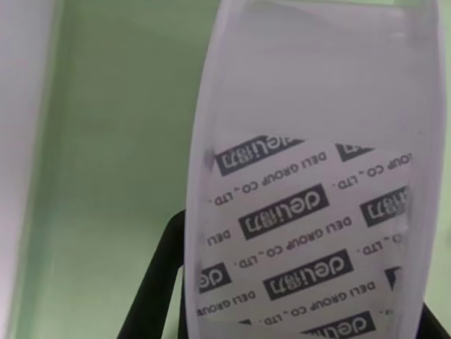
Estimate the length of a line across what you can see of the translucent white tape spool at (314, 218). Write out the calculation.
Actual span ≈ 5.5 cm
Opposite edges: (187, 199), (432, 237)
Apparent span = √((432 − 187)² + (237 − 199)²) = 248 px
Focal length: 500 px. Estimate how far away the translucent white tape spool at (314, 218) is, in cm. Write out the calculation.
Distance = focal length × actual span ÷ apparent span = 500 × 5.5 ÷ 248 = 11.1 cm
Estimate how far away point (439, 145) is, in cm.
10.8
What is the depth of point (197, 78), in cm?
18.0
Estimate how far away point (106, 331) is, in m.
0.196
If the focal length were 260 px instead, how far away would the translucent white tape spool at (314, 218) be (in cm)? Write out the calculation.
Distance = focal length × actual span ÷ apparent span = 260 × 5.5 ÷ 248 = 5.8 cm
